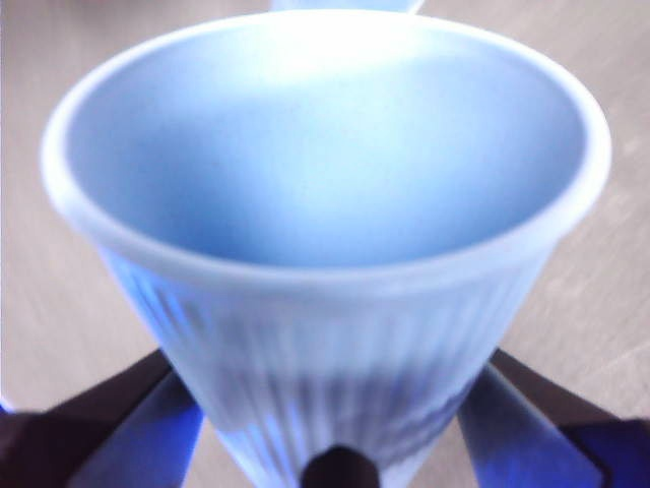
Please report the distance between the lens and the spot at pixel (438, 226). 110 mm from the camera.
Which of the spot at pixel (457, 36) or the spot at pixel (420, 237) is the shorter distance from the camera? I'd say the spot at pixel (457, 36).
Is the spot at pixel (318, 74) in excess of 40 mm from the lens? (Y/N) Y
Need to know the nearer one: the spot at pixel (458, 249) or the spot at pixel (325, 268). The spot at pixel (458, 249) is closest.
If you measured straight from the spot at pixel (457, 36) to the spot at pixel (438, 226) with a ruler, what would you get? 42 mm
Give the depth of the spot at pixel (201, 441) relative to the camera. Around 257 mm.
